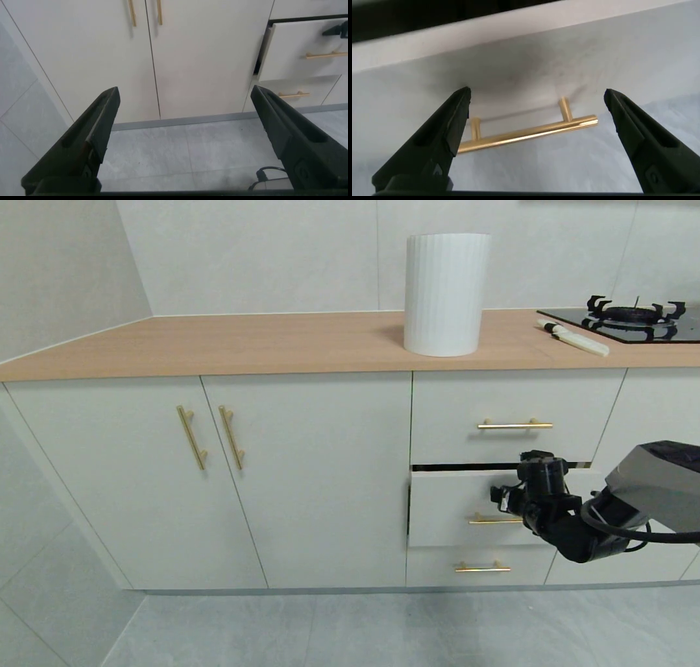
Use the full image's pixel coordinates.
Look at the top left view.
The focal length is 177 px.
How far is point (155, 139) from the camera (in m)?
0.922
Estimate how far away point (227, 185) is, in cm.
71.9
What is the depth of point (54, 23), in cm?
54.2
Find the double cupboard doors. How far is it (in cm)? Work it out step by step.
Position in the image: (163, 54)
Edges: (38, 61), (255, 61)
Apparent span = 255 - 38 = 217 px
Real span ≈ 80.9 cm
Distance = focal length * real span / apparent span = 177 * 80.9 / 217 = 66.0 cm
